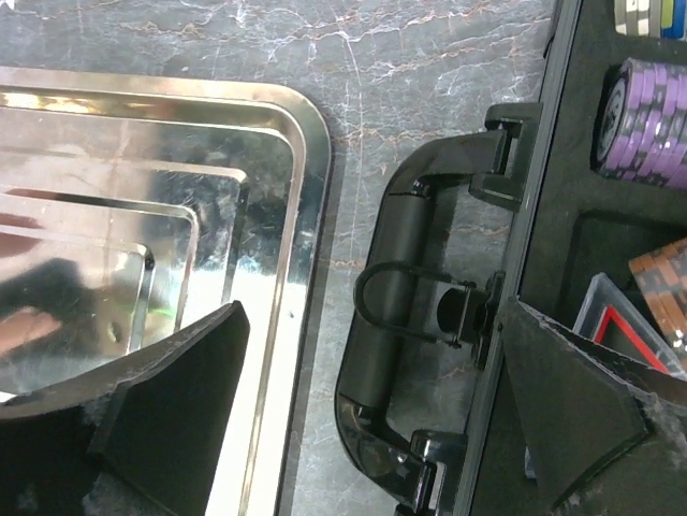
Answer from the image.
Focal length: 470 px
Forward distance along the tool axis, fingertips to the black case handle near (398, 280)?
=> 32 millimeters.
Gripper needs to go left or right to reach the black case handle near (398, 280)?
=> Right.
